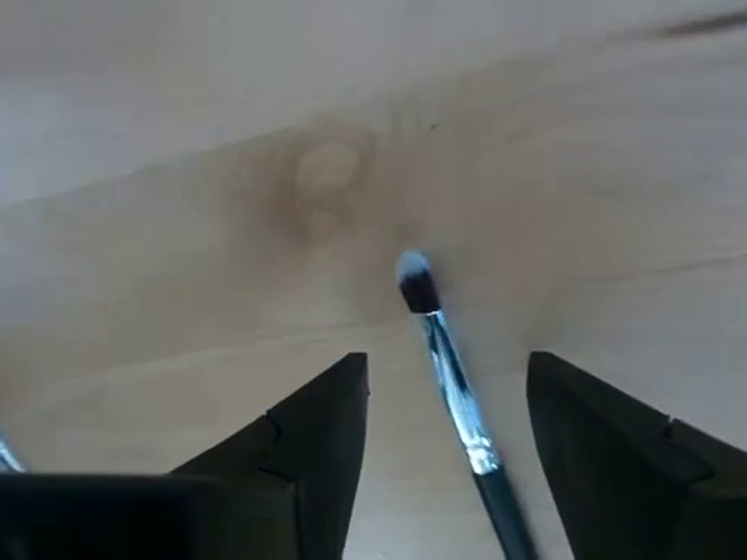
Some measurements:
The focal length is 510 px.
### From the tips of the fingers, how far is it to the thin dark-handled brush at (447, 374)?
0.007 metres

